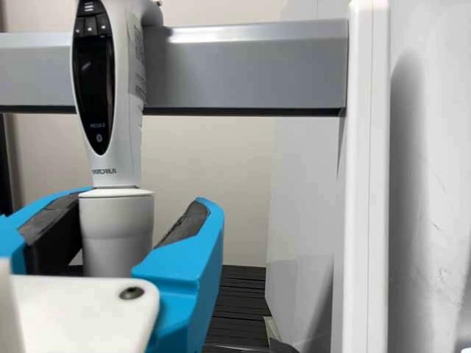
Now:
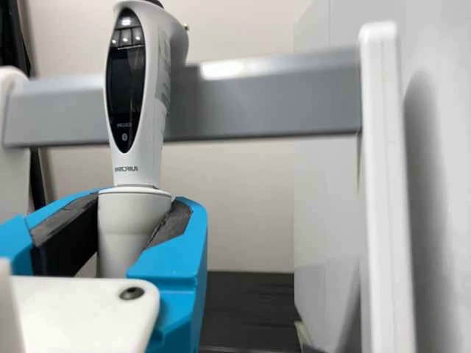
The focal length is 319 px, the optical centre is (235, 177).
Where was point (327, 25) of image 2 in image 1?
[314, 10]
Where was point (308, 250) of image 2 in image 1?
[282, 243]
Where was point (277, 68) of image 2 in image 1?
[260, 37]
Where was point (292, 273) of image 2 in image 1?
[264, 268]
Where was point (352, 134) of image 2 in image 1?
[336, 113]
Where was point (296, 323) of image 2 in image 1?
[265, 318]
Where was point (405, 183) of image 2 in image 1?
[388, 166]
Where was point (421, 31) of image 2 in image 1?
[411, 11]
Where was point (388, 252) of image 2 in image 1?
[367, 239]
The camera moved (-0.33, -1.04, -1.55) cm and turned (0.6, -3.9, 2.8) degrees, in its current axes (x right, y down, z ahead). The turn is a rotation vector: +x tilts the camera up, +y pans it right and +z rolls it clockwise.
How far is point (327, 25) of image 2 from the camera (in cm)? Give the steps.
In image 1: (314, 10)
Lens distortion: small
With the camera's turn undone = (314, 10) rotated by (-0.6, 3.9, -2.8) degrees = (329, 7)
Disparity in y = 7 - 25 = -18 px
Pixels from centre = 7 - 177 = -170 px
Depth = (focal length × move down - pixels from centre × move ahead) / disparity = (319 × (-1.04) - (-170) × (-1.55)) / (-18) = (-331.76 - 263.5) / (-18) = -595.26 / (-18) = 33.1 cm
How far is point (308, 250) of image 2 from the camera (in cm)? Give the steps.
In image 1: (282, 243)
Lens distortion: small
With the camera's turn undone = (282, 243) rotated by (-0.6, 3.9, -2.8) degrees = (308, 244)
Disparity in y = 244 - 250 = -6 px, too small to triangulate
Estimated depth ≈ 43.6 cm
